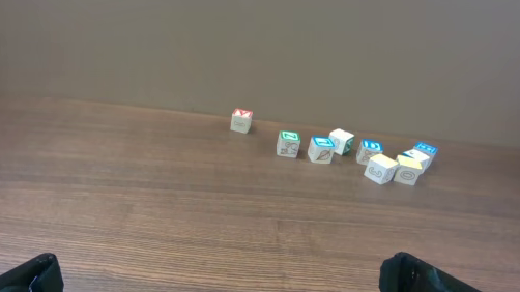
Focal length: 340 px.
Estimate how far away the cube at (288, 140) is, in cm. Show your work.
True size ~ 4.0 cm
Edge pixels: (286, 157), (290, 131)
Apparent size = sqrt((290 - 286)**2 + (157 - 131)**2) = 26 px
Distance = focal length * true size / apparent size = 340 * 4.0 / 26 = 52.3 cm
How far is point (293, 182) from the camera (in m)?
0.458
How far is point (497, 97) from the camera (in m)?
0.610
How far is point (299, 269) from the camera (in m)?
0.324
